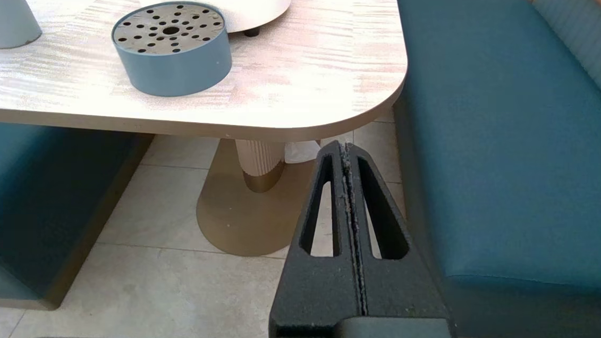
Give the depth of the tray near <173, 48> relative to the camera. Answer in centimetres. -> approx. 34.9 cm
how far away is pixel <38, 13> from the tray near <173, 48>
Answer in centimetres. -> approx. 31.8 cm
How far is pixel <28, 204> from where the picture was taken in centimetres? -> approx. 77.8 cm
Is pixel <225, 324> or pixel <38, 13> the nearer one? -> pixel <38, 13>
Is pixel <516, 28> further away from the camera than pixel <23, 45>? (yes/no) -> yes
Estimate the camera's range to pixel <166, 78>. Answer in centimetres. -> approx. 35.5 cm
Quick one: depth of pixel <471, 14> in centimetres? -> approx. 113.1 cm
